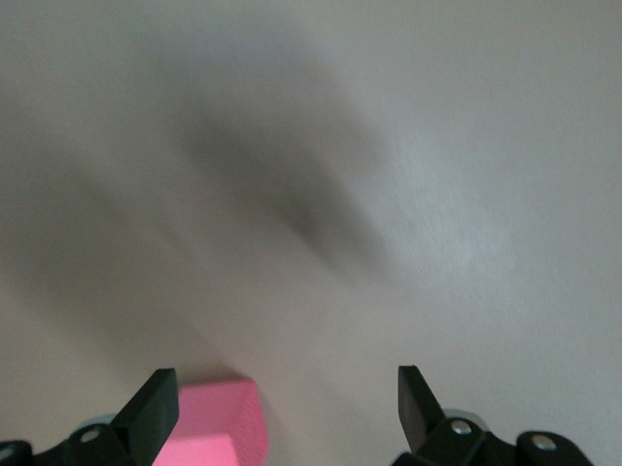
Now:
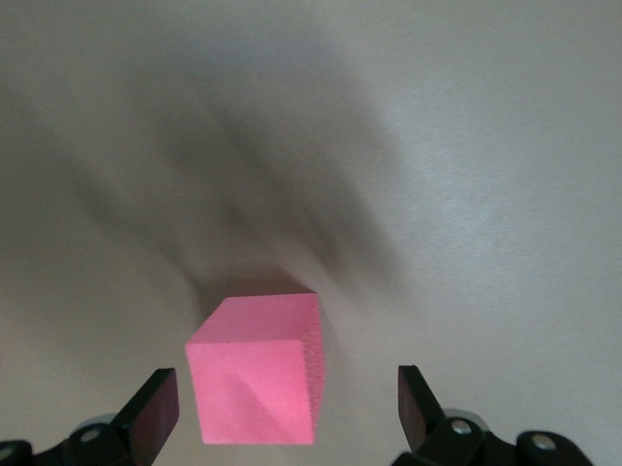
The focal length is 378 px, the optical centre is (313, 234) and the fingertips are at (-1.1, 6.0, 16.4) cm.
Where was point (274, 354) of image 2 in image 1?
[208, 449]
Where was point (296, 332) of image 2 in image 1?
[227, 425]
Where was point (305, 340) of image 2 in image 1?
[235, 430]
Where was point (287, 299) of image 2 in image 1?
[225, 389]
